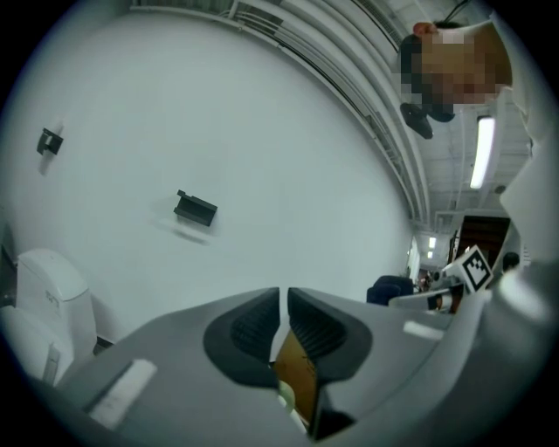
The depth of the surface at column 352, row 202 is 1.08 m.
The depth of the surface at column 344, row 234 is 1.04 m.
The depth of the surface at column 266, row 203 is 0.71 m.
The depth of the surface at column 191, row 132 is 0.50 m.
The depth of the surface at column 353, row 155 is 1.09 m.
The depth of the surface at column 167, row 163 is 0.47 m.
